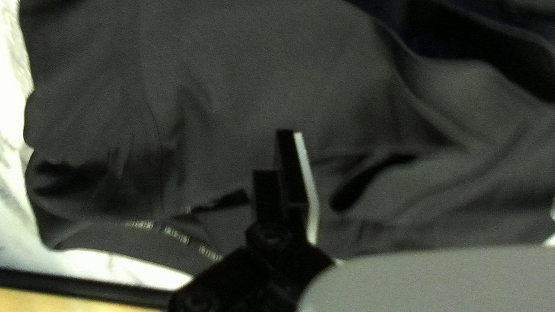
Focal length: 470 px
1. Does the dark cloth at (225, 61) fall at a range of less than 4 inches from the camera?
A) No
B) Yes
A
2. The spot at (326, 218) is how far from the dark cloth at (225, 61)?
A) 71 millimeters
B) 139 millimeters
B
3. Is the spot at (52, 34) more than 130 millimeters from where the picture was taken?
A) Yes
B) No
A
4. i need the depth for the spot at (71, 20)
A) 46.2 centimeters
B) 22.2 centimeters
B
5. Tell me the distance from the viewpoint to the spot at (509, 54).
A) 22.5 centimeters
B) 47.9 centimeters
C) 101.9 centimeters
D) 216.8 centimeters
A
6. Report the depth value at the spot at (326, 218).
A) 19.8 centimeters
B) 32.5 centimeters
B
